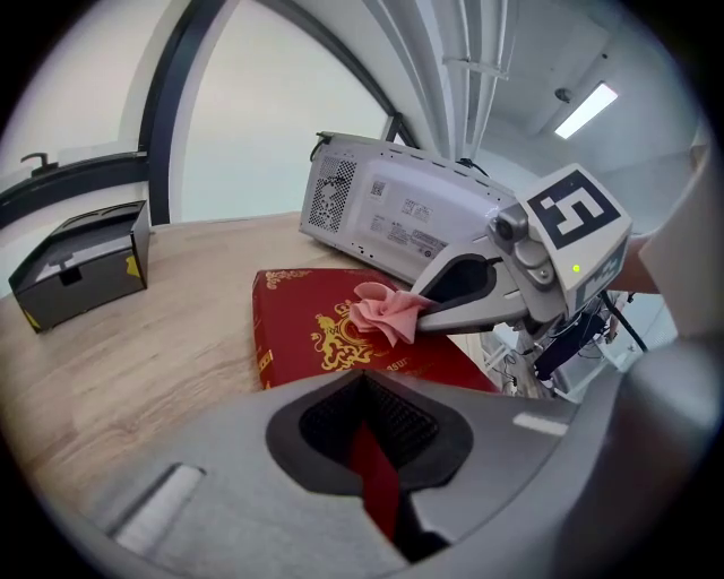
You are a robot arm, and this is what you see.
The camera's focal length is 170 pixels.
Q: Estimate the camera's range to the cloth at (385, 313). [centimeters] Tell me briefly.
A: Roughly 14.9 centimeters.
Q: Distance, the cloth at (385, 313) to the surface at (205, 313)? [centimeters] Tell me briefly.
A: Just about 19.9 centimeters.
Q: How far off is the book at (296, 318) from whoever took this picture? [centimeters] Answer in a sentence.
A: It's roughly 14.0 centimeters from the lens.
